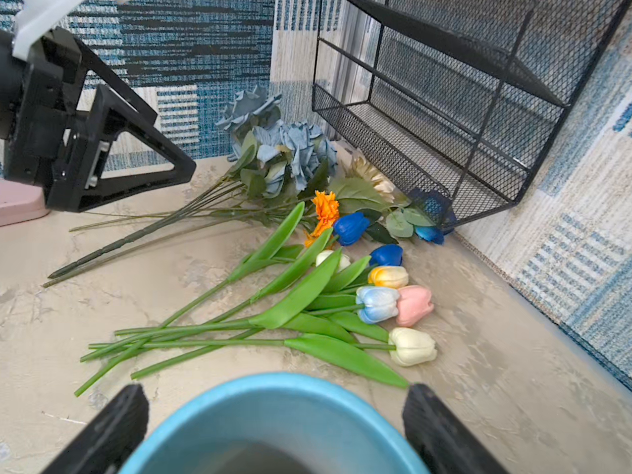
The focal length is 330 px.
**The spot at pixel column 393, row 111 or the spot at pixel column 319, row 207: which one is farther away from the camera?
[a] the spot at pixel column 319, row 207 [b] the spot at pixel column 393, row 111**
[b] the spot at pixel column 393, row 111

**which one is more distant the spot at pixel column 537, row 166 or the spot at pixel column 232, row 14
[a] the spot at pixel column 232, row 14 [b] the spot at pixel column 537, row 166**
[a] the spot at pixel column 232, row 14

**Which is more close to camera, the spot at pixel column 499, row 371 or the spot at pixel column 137, row 36?
[a] the spot at pixel column 499, row 371 [b] the spot at pixel column 137, row 36**
[a] the spot at pixel column 499, row 371

**Estimate depth: the spot at pixel column 136, row 21.
[a] 3.9 inches [b] 18.3 inches [c] 8.4 inches**
[b] 18.3 inches

**What's the spatial distance between the spot at pixel column 319, row 207 and the spot at pixel column 537, row 166?
[a] 14.2 inches [b] 9.7 inches**
[b] 9.7 inches

